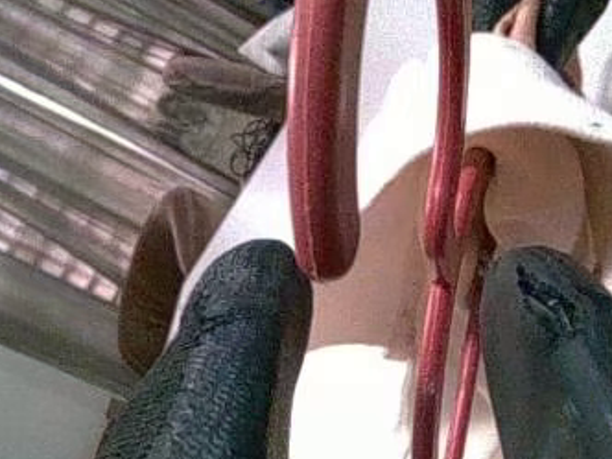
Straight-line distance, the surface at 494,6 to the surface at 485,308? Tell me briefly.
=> About 0.173 m apart.
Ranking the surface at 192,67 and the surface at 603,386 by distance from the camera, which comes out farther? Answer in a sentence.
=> The surface at 192,67 sits farther back.
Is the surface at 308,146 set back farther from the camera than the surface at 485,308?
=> no
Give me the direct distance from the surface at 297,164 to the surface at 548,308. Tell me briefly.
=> 0.030 m or so.
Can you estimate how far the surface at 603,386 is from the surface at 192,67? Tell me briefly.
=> Straight line: 1.180 m.
